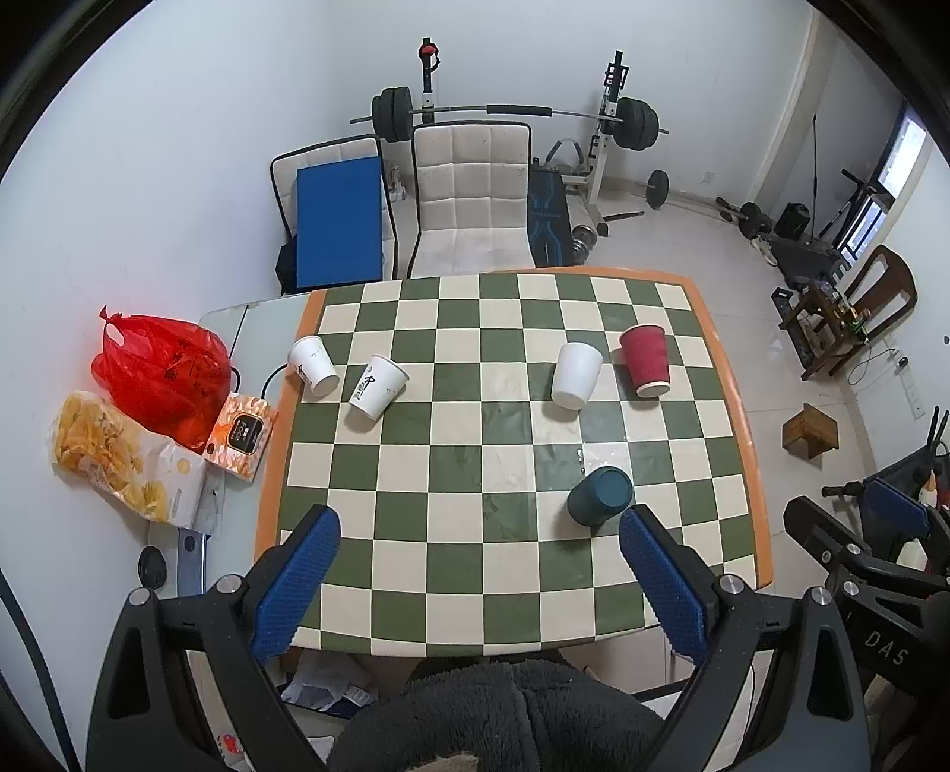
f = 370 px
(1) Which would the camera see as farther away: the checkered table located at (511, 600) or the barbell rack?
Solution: The barbell rack.
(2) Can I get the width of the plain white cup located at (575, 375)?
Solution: Roughly 6.9 cm.
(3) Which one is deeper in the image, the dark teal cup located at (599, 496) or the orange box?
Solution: The orange box.
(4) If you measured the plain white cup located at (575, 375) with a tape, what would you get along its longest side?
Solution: Roughly 10.8 cm.
